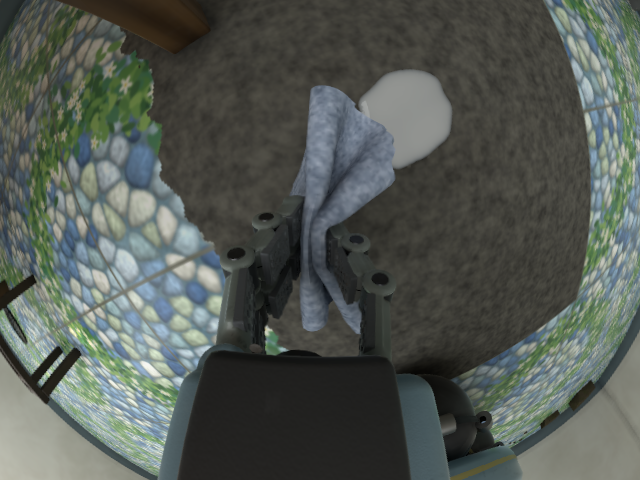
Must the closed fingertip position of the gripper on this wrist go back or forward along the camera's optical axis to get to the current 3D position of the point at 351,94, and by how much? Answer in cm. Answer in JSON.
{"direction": "forward", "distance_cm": 5.6}

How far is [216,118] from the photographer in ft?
0.681

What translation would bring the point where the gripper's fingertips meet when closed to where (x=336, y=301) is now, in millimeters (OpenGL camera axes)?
(14, -43, -5)

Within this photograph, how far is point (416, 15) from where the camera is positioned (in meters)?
0.163

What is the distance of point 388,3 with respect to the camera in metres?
0.160

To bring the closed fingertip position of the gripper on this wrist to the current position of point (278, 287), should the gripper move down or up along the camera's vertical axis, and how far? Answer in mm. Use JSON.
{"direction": "down", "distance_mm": 27}

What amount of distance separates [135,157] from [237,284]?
261mm

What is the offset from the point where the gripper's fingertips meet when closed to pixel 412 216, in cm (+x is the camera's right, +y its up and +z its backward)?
(10.4, 2.2, -10.1)

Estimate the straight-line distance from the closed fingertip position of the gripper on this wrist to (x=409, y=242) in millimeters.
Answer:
153

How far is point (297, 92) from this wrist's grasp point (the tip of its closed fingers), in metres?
0.150

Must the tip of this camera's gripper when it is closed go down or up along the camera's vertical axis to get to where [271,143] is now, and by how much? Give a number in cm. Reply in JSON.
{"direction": "up", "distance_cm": 9.1}

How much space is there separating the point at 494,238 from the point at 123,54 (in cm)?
53.6

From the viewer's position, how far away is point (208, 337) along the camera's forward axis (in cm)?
31.1

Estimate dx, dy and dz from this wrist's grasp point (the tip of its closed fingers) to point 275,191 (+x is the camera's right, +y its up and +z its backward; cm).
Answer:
(-4.1, 4.5, -9.1)

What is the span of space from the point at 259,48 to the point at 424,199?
0.769ft

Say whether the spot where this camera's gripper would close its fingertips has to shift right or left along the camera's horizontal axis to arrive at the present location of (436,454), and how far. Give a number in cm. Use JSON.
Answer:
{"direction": "right", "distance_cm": 2.9}

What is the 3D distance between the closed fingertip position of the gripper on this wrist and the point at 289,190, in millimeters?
105

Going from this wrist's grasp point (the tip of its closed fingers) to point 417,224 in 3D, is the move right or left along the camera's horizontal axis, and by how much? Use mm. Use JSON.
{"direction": "right", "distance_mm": 111}

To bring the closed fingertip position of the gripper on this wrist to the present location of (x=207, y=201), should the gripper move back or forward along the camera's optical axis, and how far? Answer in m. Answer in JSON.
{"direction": "forward", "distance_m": 0.093}

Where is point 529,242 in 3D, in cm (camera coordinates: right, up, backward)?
(30.7, -0.4, -25.9)
